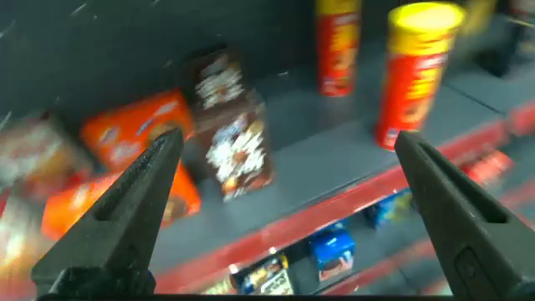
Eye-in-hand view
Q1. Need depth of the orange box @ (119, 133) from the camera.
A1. About 19.4 inches.

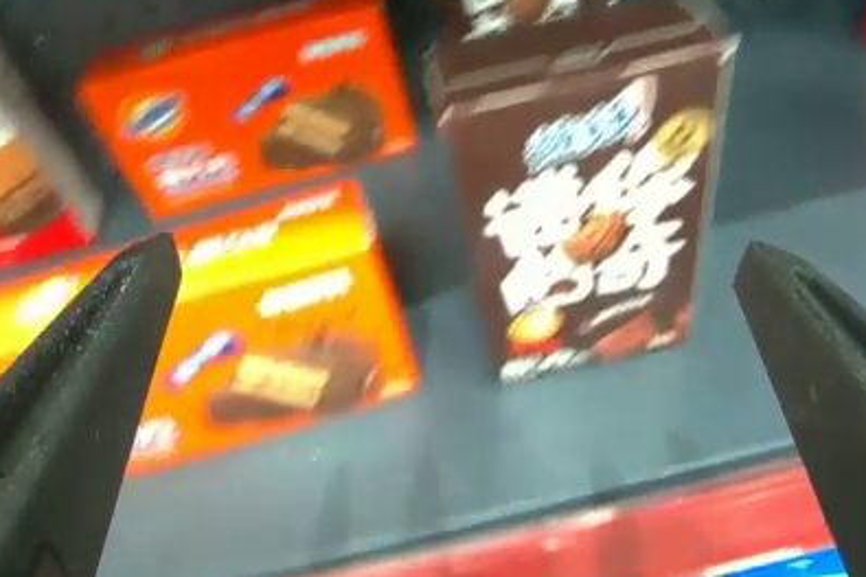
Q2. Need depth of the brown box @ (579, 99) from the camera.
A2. About 8.7 inches.

